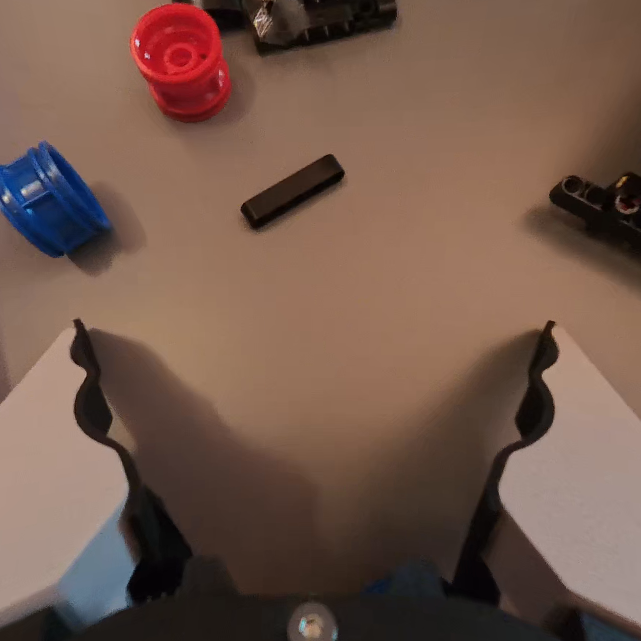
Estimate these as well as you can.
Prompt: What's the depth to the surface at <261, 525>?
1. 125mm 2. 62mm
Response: 1. 125mm

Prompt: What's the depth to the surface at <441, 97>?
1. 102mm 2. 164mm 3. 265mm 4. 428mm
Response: 2. 164mm

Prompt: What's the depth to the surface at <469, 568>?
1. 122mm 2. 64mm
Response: 1. 122mm

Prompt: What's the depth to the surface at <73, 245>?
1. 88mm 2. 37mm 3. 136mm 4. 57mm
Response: 3. 136mm

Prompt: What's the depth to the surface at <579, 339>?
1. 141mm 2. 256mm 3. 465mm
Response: 1. 141mm

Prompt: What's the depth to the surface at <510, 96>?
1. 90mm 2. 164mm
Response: 2. 164mm

